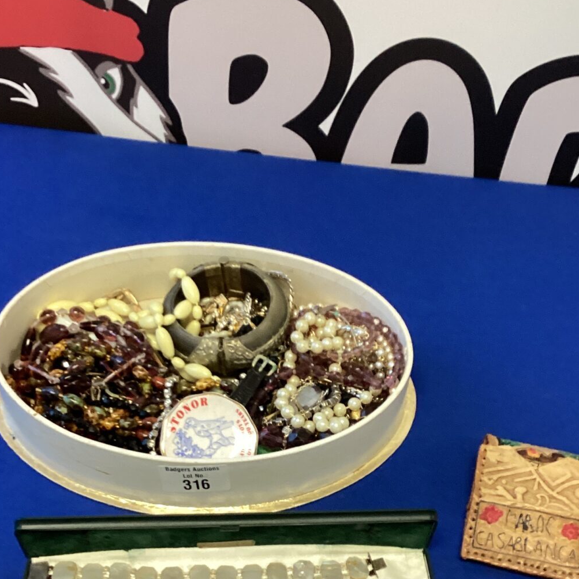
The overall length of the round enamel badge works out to 2.1 inches.
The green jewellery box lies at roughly 23.0 inches from the camera.
